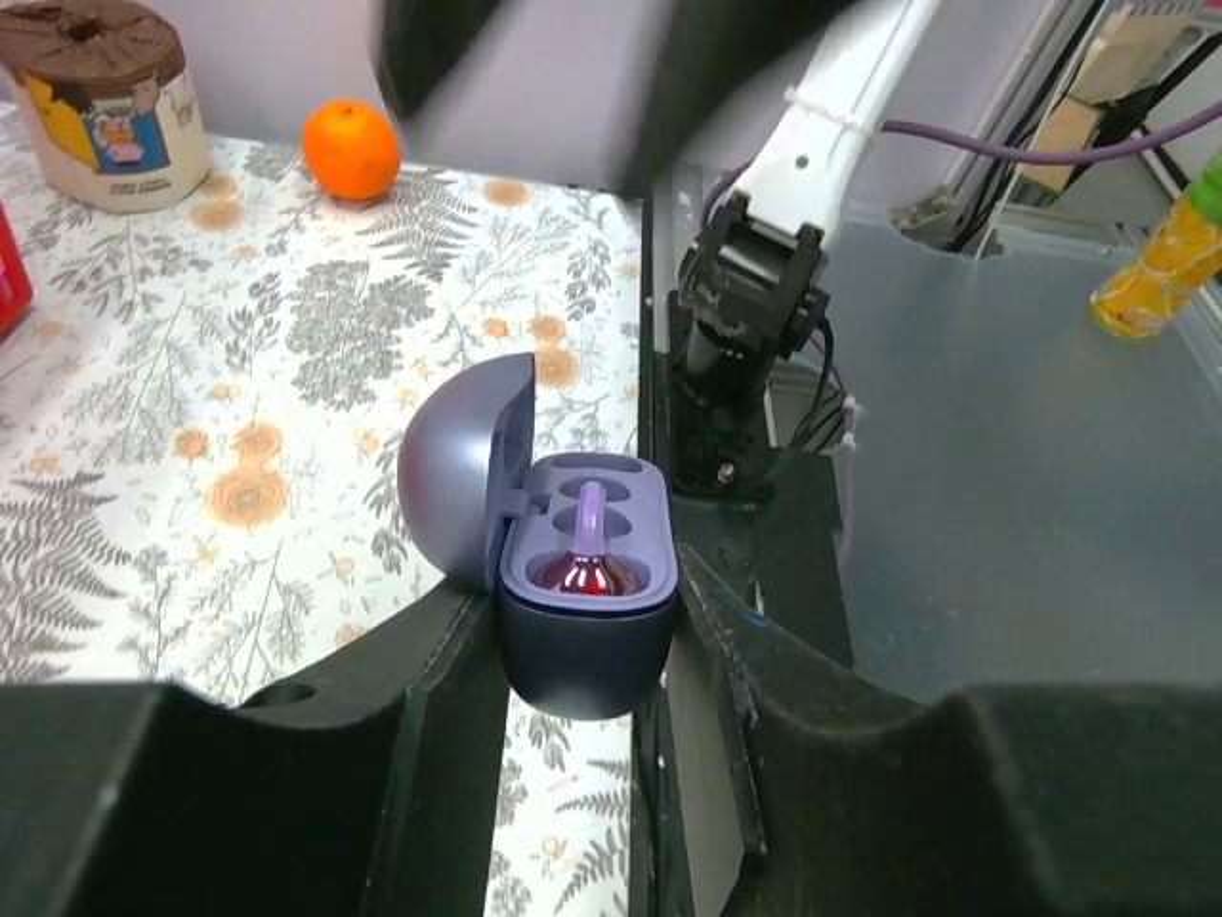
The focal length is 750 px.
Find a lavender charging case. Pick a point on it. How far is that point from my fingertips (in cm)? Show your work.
Where the fingertips would meet: at (589, 556), depth ≈ 14.9 cm
Lavender charging case: at (489, 514), depth ≈ 10.7 cm
Ahead = object depth − fingertip depth = 10.7 − 14.9 = -4.2 cm
Right of the fingertips ≈ -1.4 cm
Down from the fingertips ≈ -1.1 cm
Straight-line distance = √(ahead² + right² + down²) = √((-4.2)² + (-1.4)² + (-1.1)²) = 4.6 cm
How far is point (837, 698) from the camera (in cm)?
7.2
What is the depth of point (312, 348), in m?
0.522
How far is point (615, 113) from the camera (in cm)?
68.3
